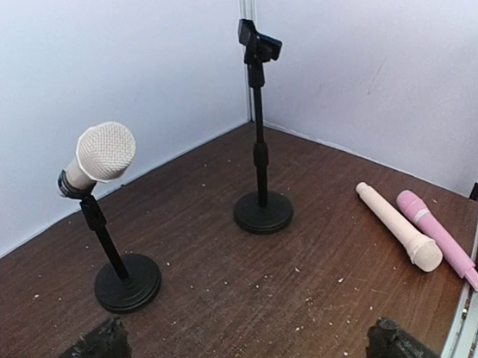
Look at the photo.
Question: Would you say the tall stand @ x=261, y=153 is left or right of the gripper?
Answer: right

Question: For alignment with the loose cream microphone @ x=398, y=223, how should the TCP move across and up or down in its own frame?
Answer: right 25.5 cm, down 15.3 cm

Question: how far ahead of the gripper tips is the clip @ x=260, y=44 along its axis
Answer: 31.7 cm

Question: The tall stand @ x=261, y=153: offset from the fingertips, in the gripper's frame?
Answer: right 2.1 cm, down 5.0 cm, forward 37.1 cm

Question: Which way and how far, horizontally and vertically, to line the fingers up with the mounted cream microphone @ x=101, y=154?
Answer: left 11.3 cm, up 2.6 cm

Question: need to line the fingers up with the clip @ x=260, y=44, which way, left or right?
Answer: right

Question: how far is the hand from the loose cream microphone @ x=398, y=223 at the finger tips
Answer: 43.7 cm

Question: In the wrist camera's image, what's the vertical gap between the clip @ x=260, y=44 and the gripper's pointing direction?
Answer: up 11.3 cm

